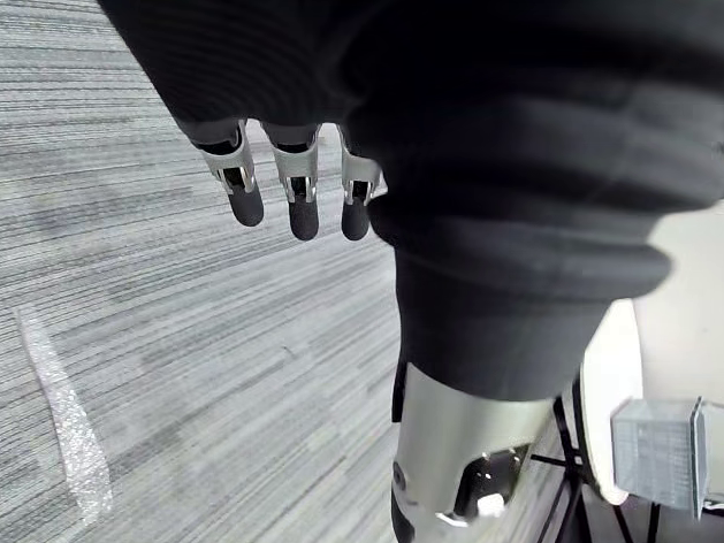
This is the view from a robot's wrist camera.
Of the spot at pixel (116, 78) and the spot at pixel (28, 472), the camera is farther from the spot at pixel (116, 78).
In this image, the depth of the spot at pixel (89, 514) is roughly 46.1 cm.
The estimated depth of the spot at pixel (10, 371) from the camera is 43.5 cm.
